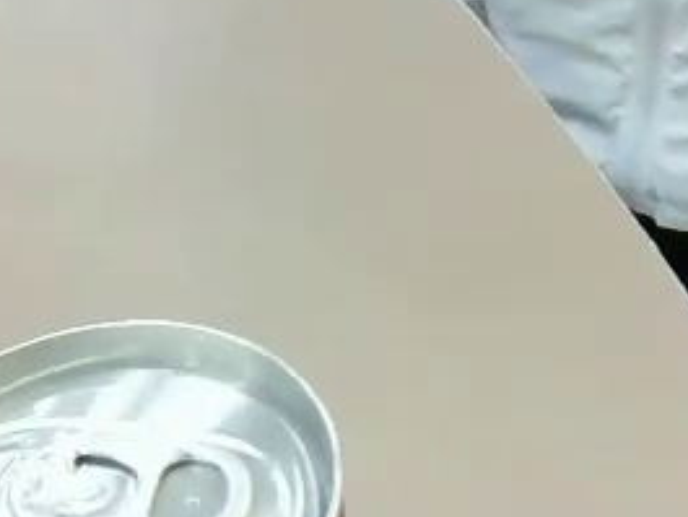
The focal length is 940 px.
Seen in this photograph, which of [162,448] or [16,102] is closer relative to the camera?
[162,448]

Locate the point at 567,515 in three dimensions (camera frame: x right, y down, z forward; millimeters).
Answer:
(61, 67, 240)

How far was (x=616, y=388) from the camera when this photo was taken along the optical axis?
27.1cm

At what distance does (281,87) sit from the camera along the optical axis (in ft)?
1.334

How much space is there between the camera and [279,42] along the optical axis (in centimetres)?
43.7

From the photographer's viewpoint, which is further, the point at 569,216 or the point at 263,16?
the point at 263,16

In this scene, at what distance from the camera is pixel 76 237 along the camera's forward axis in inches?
13.38

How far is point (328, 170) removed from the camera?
0.359 metres

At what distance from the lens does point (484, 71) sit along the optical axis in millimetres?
405

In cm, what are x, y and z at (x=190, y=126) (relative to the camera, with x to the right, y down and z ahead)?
(-6.3, -5.6, 39.0)

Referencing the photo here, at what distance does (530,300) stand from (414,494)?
83 millimetres

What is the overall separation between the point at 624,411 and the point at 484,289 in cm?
6.4

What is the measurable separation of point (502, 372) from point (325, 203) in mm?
100

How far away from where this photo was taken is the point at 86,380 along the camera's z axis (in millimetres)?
118

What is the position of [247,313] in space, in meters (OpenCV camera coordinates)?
(-0.031, 0.018, 0.304)

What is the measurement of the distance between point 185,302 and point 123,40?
198 millimetres

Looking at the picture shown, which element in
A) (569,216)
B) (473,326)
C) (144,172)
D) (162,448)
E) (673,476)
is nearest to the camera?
(162,448)

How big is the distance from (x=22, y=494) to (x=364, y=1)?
39.8cm

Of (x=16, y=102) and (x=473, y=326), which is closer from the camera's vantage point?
(x=473, y=326)

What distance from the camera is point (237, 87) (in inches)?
16.13

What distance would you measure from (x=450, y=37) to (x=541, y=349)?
0.195 meters

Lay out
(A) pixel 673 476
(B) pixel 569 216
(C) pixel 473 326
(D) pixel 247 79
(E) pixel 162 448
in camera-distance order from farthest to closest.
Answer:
(D) pixel 247 79, (B) pixel 569 216, (C) pixel 473 326, (A) pixel 673 476, (E) pixel 162 448

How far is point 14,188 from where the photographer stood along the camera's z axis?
1.202 feet
